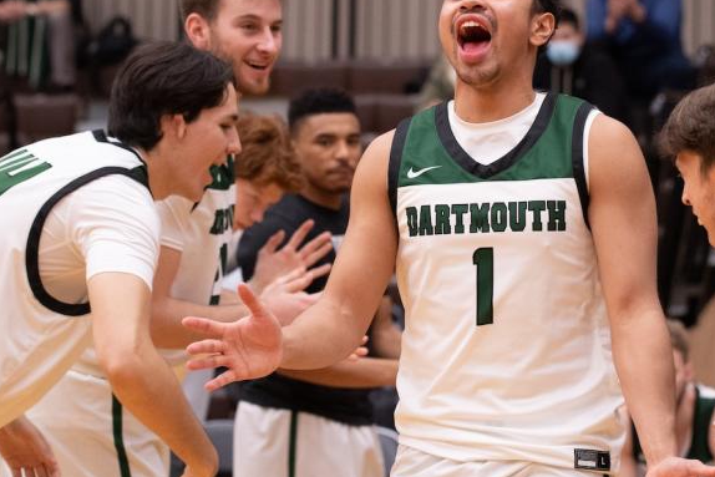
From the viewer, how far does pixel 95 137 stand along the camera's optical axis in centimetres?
385

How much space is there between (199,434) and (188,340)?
1.73 ft

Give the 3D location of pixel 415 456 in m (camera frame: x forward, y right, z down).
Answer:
(3.53, 0.12, 0.46)

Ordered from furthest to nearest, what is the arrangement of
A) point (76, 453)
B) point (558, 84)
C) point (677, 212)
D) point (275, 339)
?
point (558, 84) → point (677, 212) → point (76, 453) → point (275, 339)

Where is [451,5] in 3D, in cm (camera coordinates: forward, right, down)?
(368, 21, -52)

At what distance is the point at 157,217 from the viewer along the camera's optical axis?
3.66 meters

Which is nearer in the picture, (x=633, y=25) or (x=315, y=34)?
(x=633, y=25)

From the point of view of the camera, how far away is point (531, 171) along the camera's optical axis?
3527 mm

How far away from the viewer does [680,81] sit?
9964mm

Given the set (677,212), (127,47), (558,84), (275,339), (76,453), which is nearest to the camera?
(275,339)

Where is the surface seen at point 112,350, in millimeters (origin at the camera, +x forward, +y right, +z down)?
(3337, -477, 218)

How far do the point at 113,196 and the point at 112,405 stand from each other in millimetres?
892

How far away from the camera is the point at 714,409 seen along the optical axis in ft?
20.0

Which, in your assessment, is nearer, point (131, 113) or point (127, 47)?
point (131, 113)

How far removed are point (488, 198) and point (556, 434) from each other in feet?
1.68

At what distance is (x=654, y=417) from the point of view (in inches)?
134

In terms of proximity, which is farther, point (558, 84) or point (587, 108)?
point (558, 84)

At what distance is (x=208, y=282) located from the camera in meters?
4.49

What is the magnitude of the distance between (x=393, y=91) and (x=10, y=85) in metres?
2.66

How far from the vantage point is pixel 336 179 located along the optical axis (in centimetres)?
529

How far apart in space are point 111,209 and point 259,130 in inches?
66.0

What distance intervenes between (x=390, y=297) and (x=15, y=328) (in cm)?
375

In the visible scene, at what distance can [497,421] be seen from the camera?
3450mm
